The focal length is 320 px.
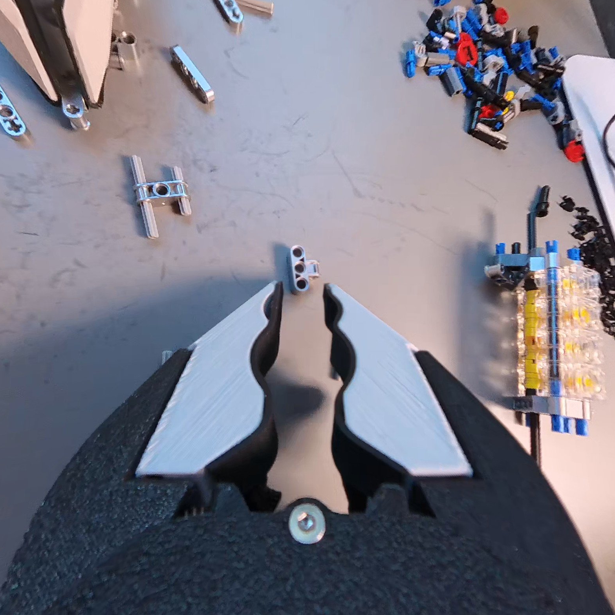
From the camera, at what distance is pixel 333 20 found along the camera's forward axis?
20.4 centimetres

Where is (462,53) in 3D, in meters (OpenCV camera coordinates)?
(0.105, -0.170, 0.223)

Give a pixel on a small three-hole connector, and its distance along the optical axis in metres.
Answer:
(300, 269), 0.159 metres

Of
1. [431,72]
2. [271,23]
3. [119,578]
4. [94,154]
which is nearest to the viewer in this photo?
[119,578]

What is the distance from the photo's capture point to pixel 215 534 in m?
0.049

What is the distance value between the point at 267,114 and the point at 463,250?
0.138 meters

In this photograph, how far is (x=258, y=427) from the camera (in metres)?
0.070

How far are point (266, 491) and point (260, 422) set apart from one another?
0.084 metres

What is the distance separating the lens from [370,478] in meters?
0.068

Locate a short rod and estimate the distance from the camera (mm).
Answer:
(254, 6), 188 mm

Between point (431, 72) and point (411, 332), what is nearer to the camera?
point (411, 332)

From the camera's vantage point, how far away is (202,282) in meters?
0.148

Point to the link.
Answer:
[75,112]

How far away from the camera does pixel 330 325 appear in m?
0.128

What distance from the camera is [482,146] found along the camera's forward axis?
0.218 m

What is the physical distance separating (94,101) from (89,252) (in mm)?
63

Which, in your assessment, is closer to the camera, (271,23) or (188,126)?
(188,126)

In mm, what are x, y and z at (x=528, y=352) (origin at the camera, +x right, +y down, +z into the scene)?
(120, 25, 171)

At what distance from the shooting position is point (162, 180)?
14.6cm

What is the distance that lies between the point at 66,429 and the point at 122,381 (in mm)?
25
